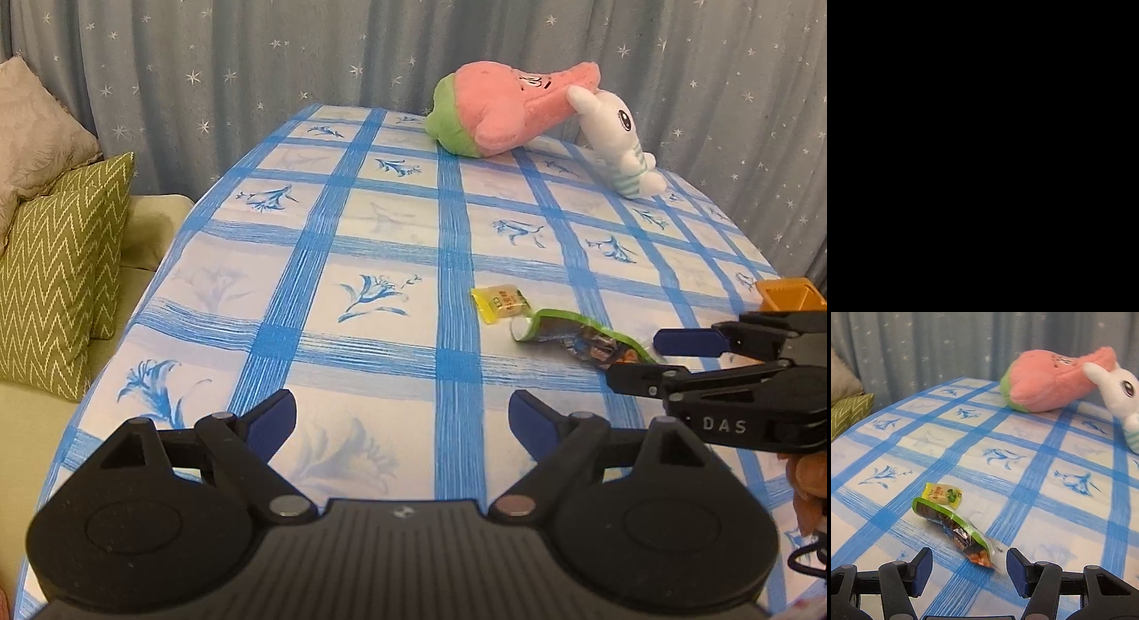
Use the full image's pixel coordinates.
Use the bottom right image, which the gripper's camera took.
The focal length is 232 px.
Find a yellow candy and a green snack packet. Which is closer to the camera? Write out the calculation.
Yellow candy: pixel (942, 494), depth ≈ 25.6 cm
Green snack packet: pixel (952, 528), depth ≈ 20.2 cm
Comparison: 20.2 < 25.6
Closer: green snack packet
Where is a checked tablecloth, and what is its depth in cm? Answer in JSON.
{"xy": [1062, 469], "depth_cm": 29.9}
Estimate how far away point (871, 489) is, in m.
0.280
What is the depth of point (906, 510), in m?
0.252
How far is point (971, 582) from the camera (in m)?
0.190
